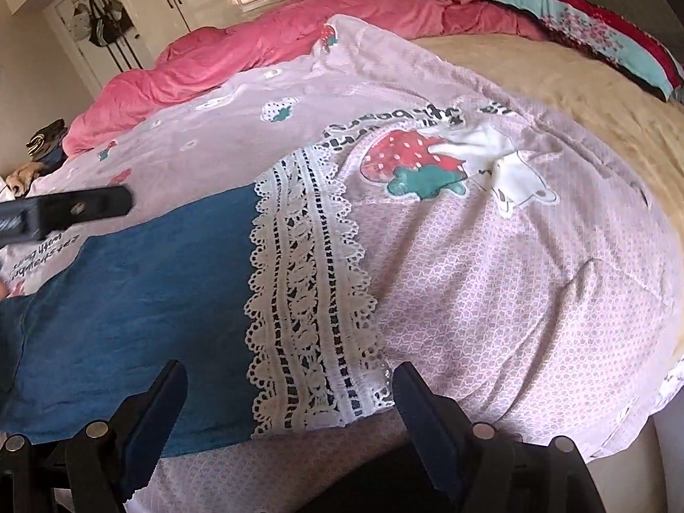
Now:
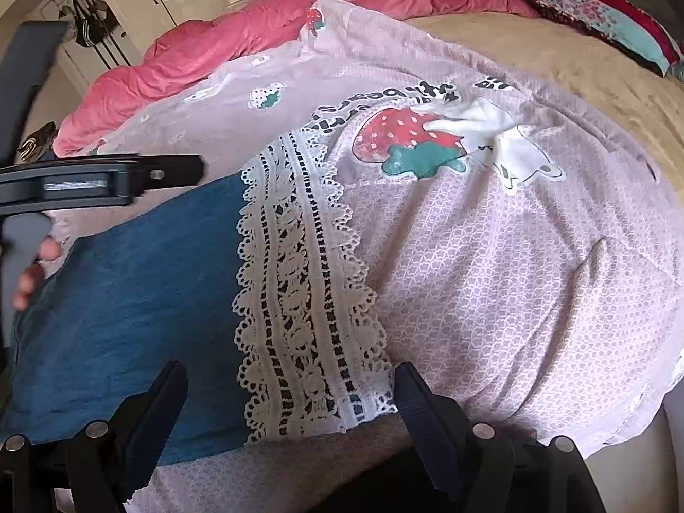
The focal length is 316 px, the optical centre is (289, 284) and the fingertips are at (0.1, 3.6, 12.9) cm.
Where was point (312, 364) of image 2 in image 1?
[316, 363]
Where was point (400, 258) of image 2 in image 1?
[401, 272]
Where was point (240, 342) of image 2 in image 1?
[250, 342]
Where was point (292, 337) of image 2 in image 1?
[299, 338]
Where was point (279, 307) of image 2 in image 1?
[288, 312]
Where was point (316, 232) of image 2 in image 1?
[325, 244]
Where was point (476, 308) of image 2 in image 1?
[468, 320]
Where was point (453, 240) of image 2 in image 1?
[450, 258]
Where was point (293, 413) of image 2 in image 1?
[298, 408]
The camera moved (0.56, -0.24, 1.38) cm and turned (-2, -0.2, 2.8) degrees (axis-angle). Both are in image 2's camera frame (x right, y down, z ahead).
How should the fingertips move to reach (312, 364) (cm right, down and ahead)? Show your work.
In image 1: (316, 363)
Lens distortion: small
Corrected for the turn = (316, 363) rotated by (2, 0.2, -2.8) degrees = (320, 350)
Shift in y = 350 - 364 = -14 px
Pixels from centre = 350 - 284 = 66 px
Depth = (focal length * move down - pixels from centre * move ahead) / shift = (316 * (-0.24) - 66 * 1.38) / (-14) = (-75.84 - 91.08) / (-14) = -166.92 / (-14) = 11.9 cm
Right of the camera = (x - centre x) * depth / focal length = (312 - 289) * 11.9 / 316 = 0.9 cm
Down from the camera = (y - centre y) * depth / focal length = (364 - 284) * 11.9 / 316 = 3.0 cm
From the fingertips = (right, down, depth) - fingertips = (0.9, 3.0, 11.9) - (0.1, 3.6, 12.9) = (0.8, -0.6, -1.0) cm
Between the fingers? yes
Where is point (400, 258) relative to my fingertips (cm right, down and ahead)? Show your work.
In image 1: (401, 272)
Lens distortion: small
Corrected for the turn = (401, 272) rotated by (2, 0.2, -2.8) degrees = (402, 255)
Shift in y = 255 - 258 = -3 px, too small to triangulate
Depth ≈ 14.0 cm
Right of the camera ≈ 5.1 cm
Down from the camera ≈ -1.2 cm
From the fingertips = (right, down, depth) - fingertips = (5.1, -1.2, 14.0) - (0.1, 3.6, 12.9) = (5.0, -4.8, 1.1) cm
Between the fingers? no
